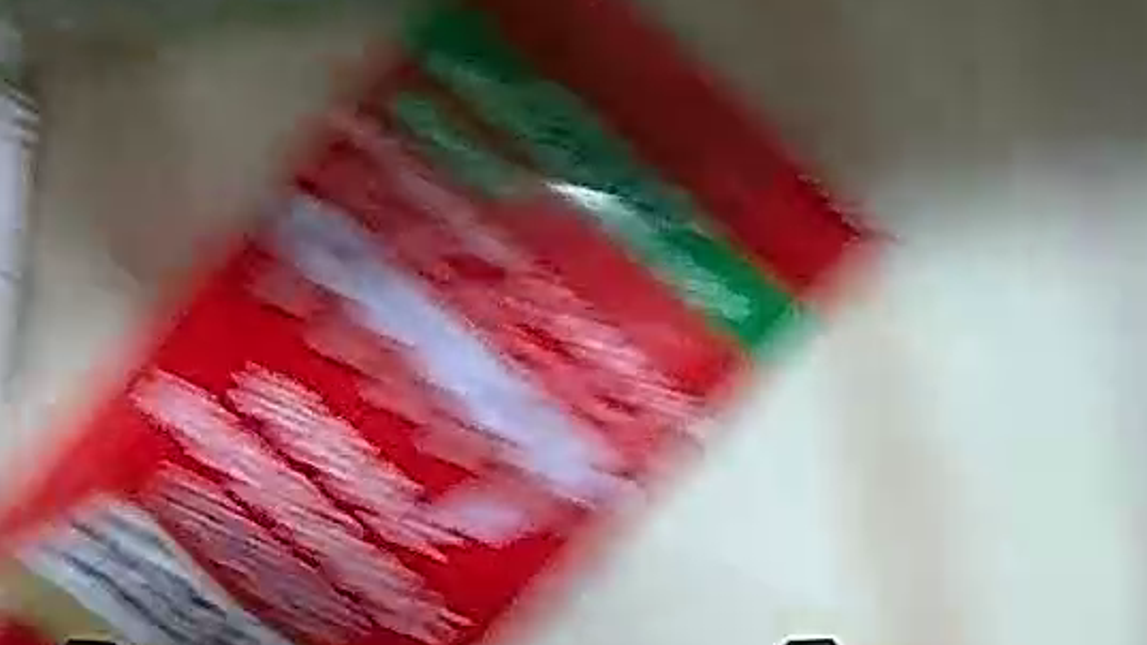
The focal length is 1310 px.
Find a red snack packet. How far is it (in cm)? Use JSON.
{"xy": [520, 268], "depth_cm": 16.1}
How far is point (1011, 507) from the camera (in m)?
0.162
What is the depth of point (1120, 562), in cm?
16.2
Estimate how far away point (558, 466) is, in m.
0.161
